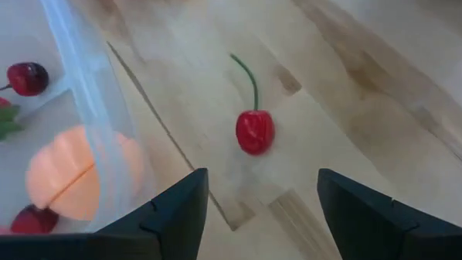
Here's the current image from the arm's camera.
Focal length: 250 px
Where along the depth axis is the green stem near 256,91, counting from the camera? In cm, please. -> The depth is 16.2 cm.
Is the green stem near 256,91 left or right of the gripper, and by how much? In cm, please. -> About 0.4 cm left, I think.
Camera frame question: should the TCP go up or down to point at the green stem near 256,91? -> Looks like up.
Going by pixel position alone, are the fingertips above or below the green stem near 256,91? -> The fingertips appear below the green stem near 256,91 in the shot.
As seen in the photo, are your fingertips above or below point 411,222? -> The fingertips appear above point 411,222 in the photo.
